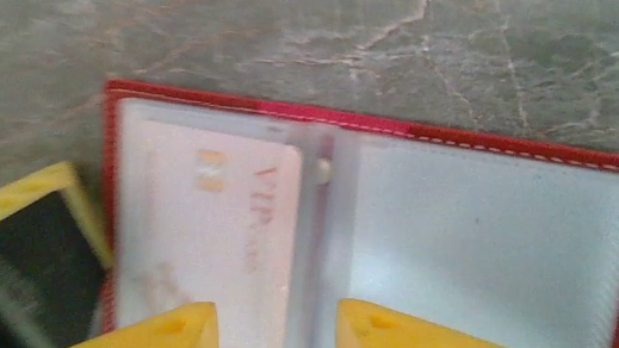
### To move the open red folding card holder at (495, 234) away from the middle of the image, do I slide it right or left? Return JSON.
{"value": "right"}

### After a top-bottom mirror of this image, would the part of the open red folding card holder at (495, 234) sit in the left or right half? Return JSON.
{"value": "right"}

